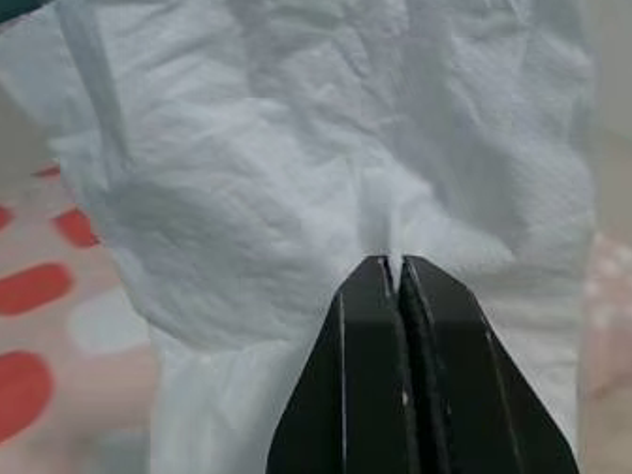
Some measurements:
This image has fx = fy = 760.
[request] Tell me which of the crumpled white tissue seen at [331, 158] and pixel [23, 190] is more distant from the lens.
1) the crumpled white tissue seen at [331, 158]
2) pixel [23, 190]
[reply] 2
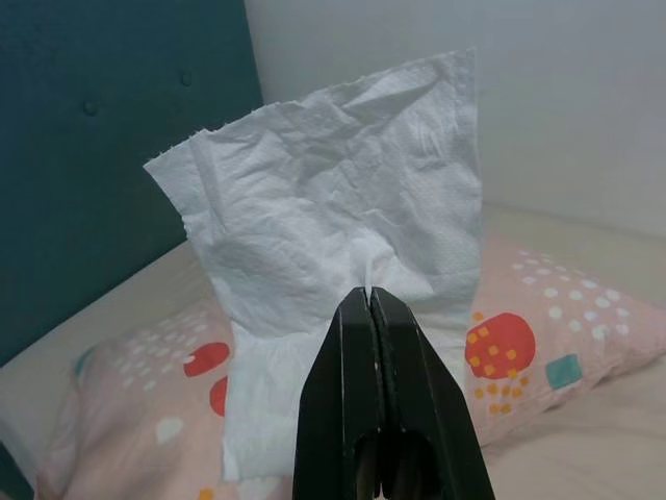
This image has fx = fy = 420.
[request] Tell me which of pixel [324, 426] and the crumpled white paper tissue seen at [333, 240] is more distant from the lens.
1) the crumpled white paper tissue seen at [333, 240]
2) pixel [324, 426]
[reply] 1
